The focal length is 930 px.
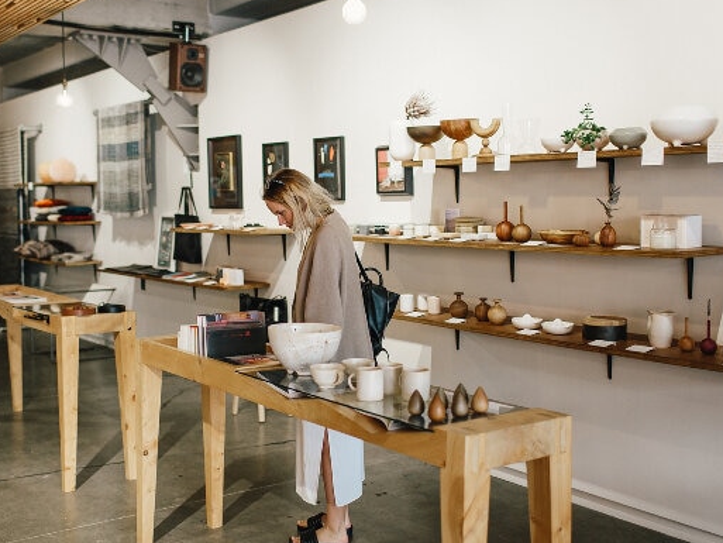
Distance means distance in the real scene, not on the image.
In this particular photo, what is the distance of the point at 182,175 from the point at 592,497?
5220mm

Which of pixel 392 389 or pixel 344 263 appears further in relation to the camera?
pixel 344 263

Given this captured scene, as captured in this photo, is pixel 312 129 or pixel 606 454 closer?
pixel 606 454

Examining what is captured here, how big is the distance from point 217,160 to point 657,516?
4.93 m

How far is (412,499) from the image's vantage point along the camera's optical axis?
16.4ft

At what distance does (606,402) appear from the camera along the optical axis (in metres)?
4.89

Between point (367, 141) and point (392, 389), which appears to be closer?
point (392, 389)

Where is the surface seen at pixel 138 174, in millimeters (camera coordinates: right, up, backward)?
(-2219, 969, -9189)

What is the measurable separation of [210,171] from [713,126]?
16.3 feet

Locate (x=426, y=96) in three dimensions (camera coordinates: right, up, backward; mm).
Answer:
(399, 1079, -5763)

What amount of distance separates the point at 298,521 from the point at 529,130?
2409 mm

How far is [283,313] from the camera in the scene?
6.34 m

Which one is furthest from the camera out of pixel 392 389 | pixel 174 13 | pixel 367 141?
pixel 174 13

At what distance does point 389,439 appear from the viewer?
2923 mm

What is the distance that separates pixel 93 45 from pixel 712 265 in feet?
19.1

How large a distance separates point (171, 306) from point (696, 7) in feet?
19.8

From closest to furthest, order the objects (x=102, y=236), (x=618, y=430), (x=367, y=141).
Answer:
(x=618, y=430) → (x=367, y=141) → (x=102, y=236)

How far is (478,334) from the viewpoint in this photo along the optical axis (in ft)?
18.5

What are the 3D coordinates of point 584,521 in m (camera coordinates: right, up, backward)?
(1.12, -1.26, -4.76)

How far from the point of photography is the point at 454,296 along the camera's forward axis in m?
5.79

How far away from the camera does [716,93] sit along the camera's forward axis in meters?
4.33

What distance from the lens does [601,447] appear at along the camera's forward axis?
16.2 ft

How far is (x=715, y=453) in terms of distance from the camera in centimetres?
440
